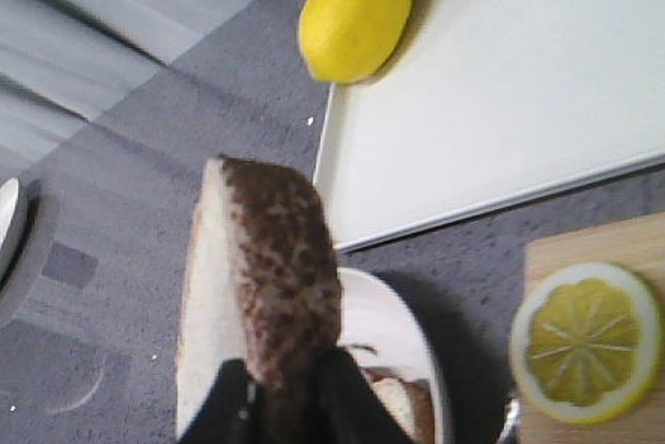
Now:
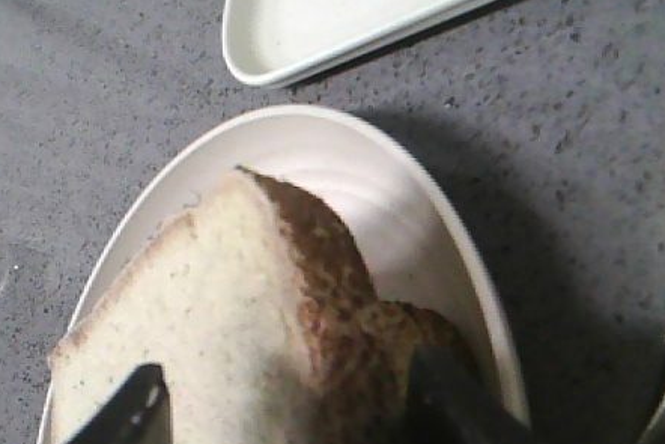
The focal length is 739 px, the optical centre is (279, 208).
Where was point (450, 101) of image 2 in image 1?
[433, 271]
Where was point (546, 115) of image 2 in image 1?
[477, 284]
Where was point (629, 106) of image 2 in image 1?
[513, 284]
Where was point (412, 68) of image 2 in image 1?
[415, 250]
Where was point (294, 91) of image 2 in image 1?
[349, 255]
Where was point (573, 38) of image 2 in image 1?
[492, 245]
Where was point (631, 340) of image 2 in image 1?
[503, 399]
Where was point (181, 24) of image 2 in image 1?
hidden
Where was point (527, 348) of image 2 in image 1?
[459, 404]
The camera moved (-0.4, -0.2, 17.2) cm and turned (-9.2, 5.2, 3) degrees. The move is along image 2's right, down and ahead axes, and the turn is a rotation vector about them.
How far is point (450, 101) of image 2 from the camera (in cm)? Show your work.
In image 1: (433, 271)
Lens distortion: small
Without the rotation = (433, 271) rotated by (9.2, -5.2, -3) degrees = (364, 146)
Disparity in x = 364 - 450 = -86 px
Pixels from centre = 364 - 279 = 85 px
Depth = (focal length * move right - pixels from centre * move ahead) / disparity = (739 * (-0.4) - 85 * 17.2) / (-86) = (-295.6 - 1462) / (-86) = -1757.6 / (-86) = 20.4 cm
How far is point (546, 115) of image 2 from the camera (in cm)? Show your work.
In image 1: (477, 284)
Lens distortion: small
Without the rotation = (477, 284) rotated by (9.2, -5.2, -3) degrees = (407, 156)
Disparity in x = 407 - 546 = -139 px
Pixels from centre = 407 - 279 = 128 px
Depth = (focal length * move right - pixels from centre * move ahead) / disparity = (739 * (-0.4) - 128 * 17.2) / (-139) = (-295.6 - 2201.6) / (-139) = -2497.2 / (-139) = 18.0 cm
